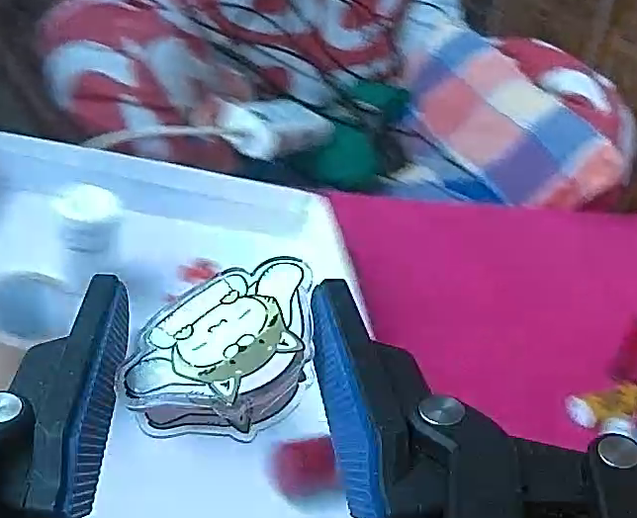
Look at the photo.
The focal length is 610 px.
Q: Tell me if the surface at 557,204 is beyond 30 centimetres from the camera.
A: yes
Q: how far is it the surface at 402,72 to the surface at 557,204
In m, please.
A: 0.355 metres
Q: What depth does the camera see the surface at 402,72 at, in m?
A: 0.888 metres
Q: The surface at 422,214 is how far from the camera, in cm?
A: 55.9 centimetres
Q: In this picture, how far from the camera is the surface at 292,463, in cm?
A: 27.4 centimetres
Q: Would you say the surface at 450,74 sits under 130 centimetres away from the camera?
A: yes
